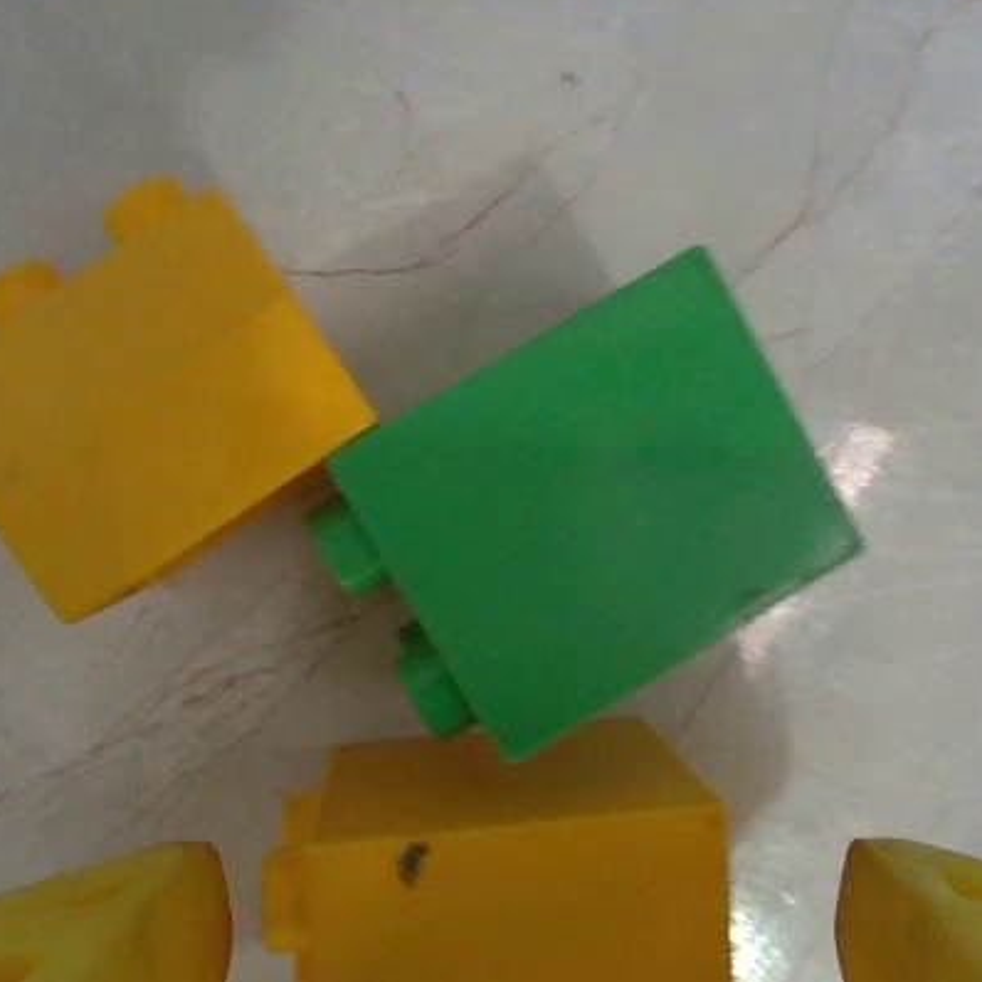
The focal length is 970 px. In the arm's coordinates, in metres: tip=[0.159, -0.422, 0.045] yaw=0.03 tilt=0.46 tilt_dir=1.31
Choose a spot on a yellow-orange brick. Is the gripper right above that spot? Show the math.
Yellow-orange brick: pixel (499, 943)
Going straight down, the gripper lands at: (532, 895)
Error right in the picture ≈ -0.004 m
Error up in the picture ≈ -0.002 m
Picture right, in the arm's axes = (cos(yaw), sin(yaw)) = (cos(0.03), sin(0.03)) = (1.000, 0.030)
Picture up, in the arm's axes = (-sin(yaw), cos(yaw)) = (-0.030, 1.000)
Move = error right × picture right + error up × picture up = -0.004 × (1.000, 0.030) + (-0.002) × (-0.030, 1.000) = (-0.004, -0.002) m
Goal = tip + move = (0.159, -0.422) + (-0.004, -0.002) = (0.155, -0.424) m
Length of the move = √((-0.004)² + (-0.002)²) = 0.004 m
Lined up (within 0.02 m)? 0.004 < 0.02, so yes
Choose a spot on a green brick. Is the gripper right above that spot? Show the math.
Green brick: pixel (590, 504)
Going straight down, the gripper lands at: (532, 895)
Error right in the picture ≈ 0.004 m
Error up in the picture ≈ 0.037 m
Picture right, in the arm's axes = (cos(yaw), sin(yaw)) = (cos(0.03), sin(0.03)) = (1.000, 0.030)
Picture up, in the arm's axes = (-sin(yaw), cos(yaw)) = (-0.030, 1.000)
Move = error right × picture right + error up × picture up = 0.004 × (1.000, 0.030) + 0.037 × (-0.030, 1.000) = (0.003, 0.037) m
Goal = tip + move = (0.159, -0.422) + (0.003, 0.037) = (0.162, -0.385) m
Length of the move = √(0.003² + 0.037²) = 0.037 m
Lined up (within 0.02 m)? 0.037 ≥ 0.02, so no
